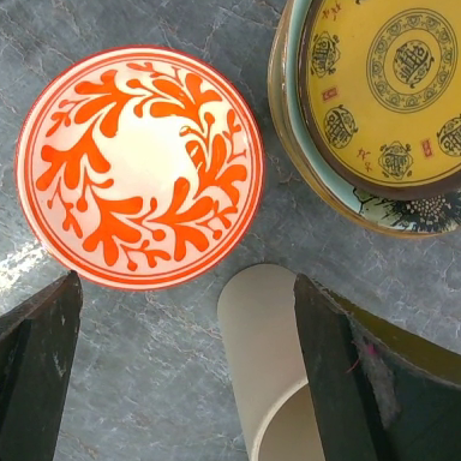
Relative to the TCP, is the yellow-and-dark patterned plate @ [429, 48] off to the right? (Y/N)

Y

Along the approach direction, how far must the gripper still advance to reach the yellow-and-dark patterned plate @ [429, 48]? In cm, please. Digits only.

15.6

